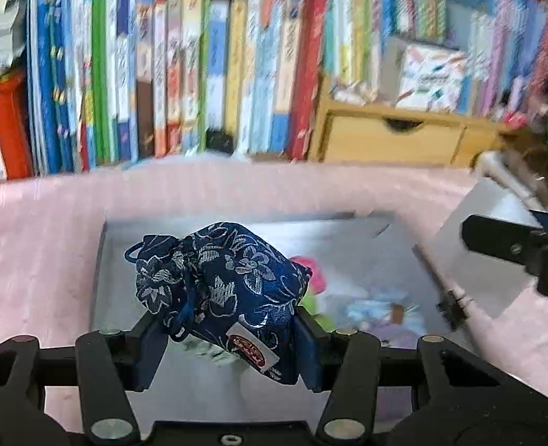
Q: I wonder if the spot at pixel column 270, row 303 is further away from the camera than the spot at pixel column 452, row 133.
Options: Yes | No
A: No
Q: I wonder if the spot at pixel column 221, row 296 is further away from the camera than the spot at pixel column 402, row 48.
Options: No | Yes
A: No
Q: I wonder if the spot at pixel column 438, row 388 is further away from the camera than the spot at pixel column 526, row 196.
Options: Yes | No
A: No
Q: Depth of the spot at pixel column 317, row 177 from the viewer?
Options: 20.1 inches | 11.4 inches | 3.7 inches | 6.5 inches
A: 20.1 inches
Q: Please determine how far apart the spot at pixel column 438, row 388 and the spot at pixel column 452, row 133 are.
Options: 22.8 inches | 34.0 inches | 15.2 inches
A: 22.8 inches
Q: Estimate the distance that separates the spot at pixel column 270, row 303 and the spot at pixel column 526, row 196.
Options: 20.9 inches | 12.2 inches
A: 20.9 inches
